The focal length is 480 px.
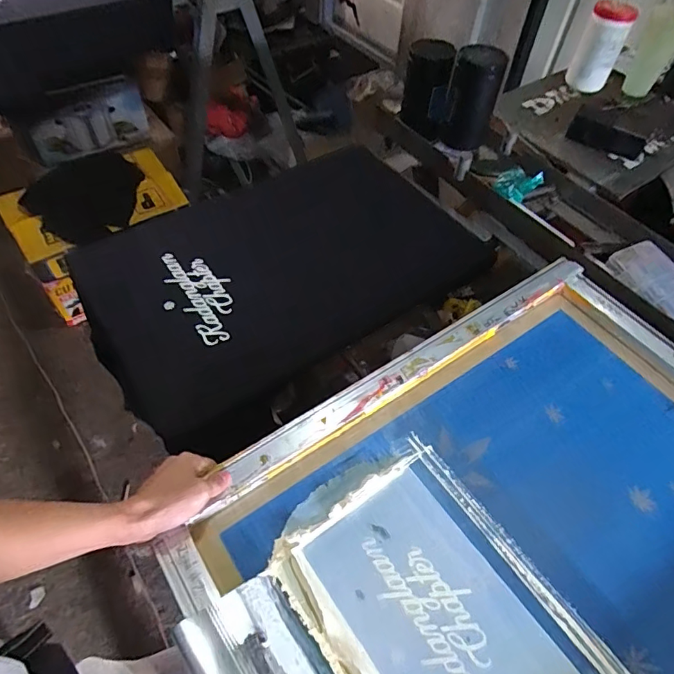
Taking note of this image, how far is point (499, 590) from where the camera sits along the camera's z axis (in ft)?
1.74

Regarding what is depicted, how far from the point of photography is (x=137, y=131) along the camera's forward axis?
6.879ft

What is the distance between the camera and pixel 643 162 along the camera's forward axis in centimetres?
111.1

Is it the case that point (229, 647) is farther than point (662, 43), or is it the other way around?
point (662, 43)

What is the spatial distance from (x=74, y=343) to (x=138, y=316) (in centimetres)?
133.3

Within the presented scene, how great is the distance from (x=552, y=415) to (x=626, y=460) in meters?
0.10

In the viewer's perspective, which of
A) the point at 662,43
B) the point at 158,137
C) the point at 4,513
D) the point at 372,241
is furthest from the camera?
the point at 158,137

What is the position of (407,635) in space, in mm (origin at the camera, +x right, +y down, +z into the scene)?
(75, 314, 504)

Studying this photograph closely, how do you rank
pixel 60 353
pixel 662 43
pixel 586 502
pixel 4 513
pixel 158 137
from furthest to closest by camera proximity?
pixel 158 137
pixel 60 353
pixel 662 43
pixel 586 502
pixel 4 513

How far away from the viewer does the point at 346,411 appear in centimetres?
62.9

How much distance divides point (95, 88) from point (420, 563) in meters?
2.04

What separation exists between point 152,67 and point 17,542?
8.224ft

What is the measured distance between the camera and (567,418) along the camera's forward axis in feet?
2.23

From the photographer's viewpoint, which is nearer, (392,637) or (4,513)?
(4,513)

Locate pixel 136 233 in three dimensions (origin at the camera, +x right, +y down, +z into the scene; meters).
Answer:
(-0.374, -0.194, 0.893)

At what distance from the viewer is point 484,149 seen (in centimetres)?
108.9

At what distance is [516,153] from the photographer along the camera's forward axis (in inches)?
42.94

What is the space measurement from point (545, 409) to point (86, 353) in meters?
1.73

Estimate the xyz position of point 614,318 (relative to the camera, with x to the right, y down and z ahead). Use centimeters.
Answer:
(44.6, -3.0, 76.9)

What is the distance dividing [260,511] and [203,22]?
2129 mm

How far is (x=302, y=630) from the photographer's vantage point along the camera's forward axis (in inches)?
19.20

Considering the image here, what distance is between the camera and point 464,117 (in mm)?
1033

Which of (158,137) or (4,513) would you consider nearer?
(4,513)
